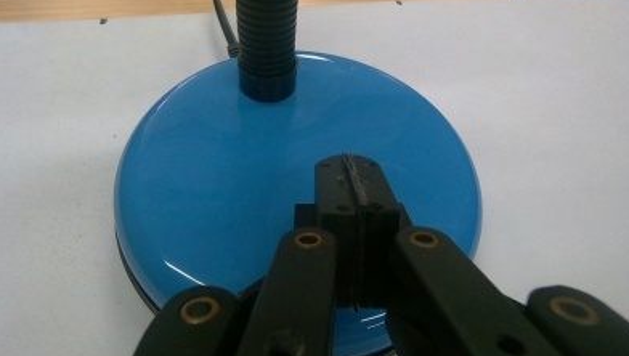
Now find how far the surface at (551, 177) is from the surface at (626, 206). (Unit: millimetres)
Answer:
34
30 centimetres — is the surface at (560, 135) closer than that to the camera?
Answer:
Yes.
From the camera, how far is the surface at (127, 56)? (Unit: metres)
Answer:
0.193
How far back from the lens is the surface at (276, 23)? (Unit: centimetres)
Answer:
12.3
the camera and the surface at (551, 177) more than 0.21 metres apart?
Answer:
No.
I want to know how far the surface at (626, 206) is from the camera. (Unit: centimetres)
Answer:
16.4
